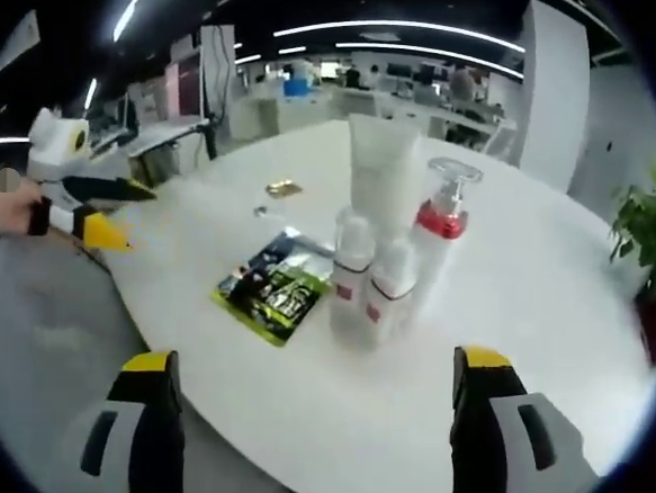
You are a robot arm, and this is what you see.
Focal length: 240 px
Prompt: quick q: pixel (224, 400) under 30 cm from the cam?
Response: Yep

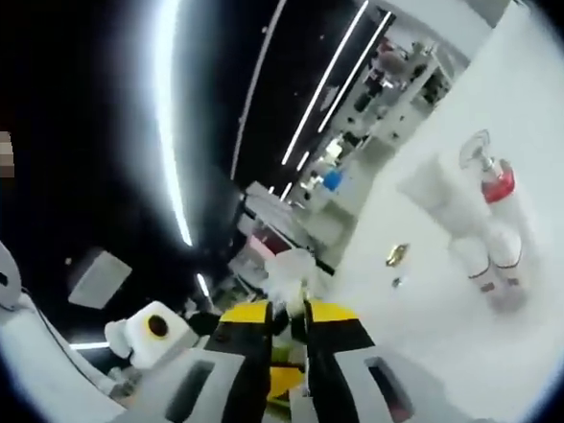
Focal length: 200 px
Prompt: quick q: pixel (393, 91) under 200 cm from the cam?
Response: Nope

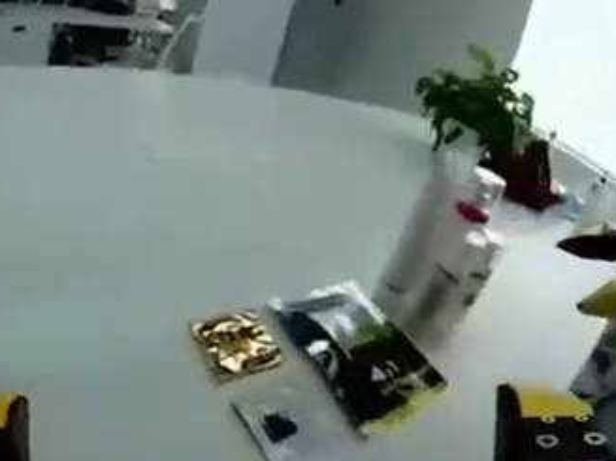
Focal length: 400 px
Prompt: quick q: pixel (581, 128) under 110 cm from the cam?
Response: Nope

